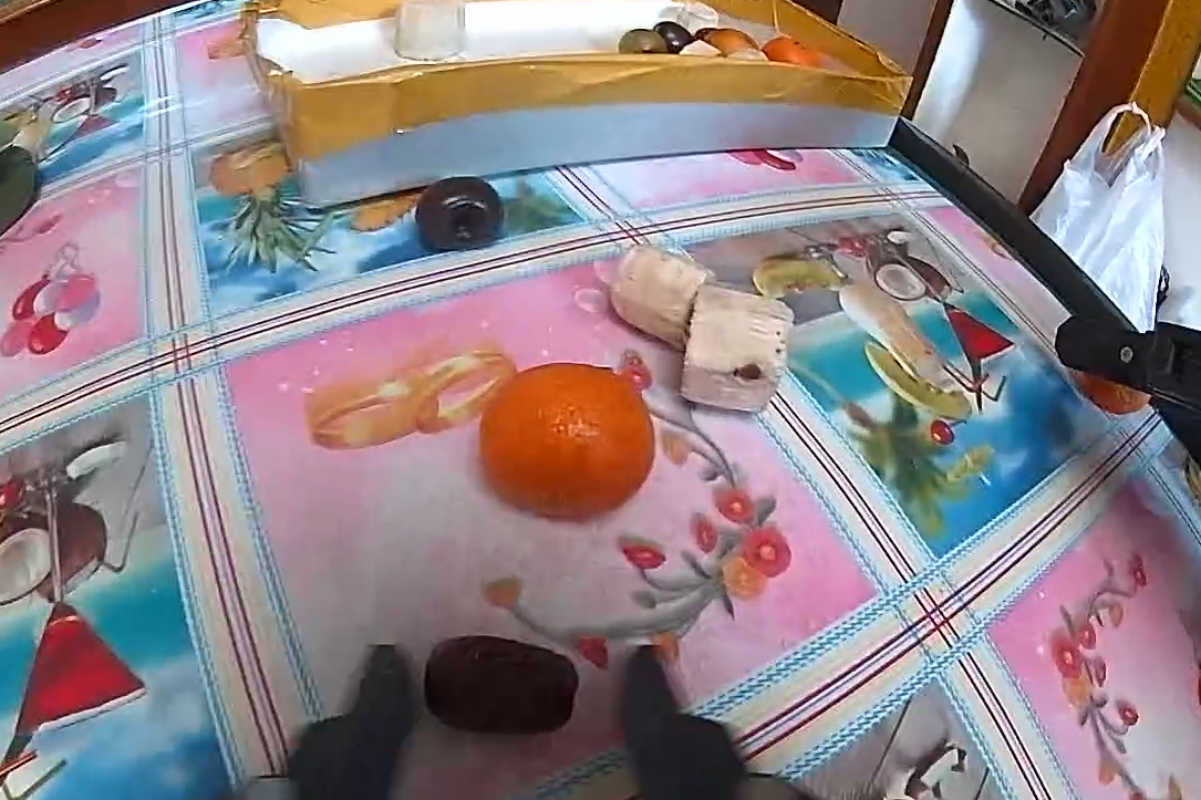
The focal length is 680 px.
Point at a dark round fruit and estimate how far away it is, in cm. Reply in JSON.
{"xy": [458, 215], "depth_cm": 19.2}
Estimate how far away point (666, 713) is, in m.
0.099
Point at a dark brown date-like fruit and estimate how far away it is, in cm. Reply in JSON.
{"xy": [504, 682], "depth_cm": 11.3}
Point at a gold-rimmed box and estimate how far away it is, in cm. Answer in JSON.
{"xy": [597, 94], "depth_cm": 20.6}
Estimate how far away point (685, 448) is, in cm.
16.4
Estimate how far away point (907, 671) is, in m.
0.132
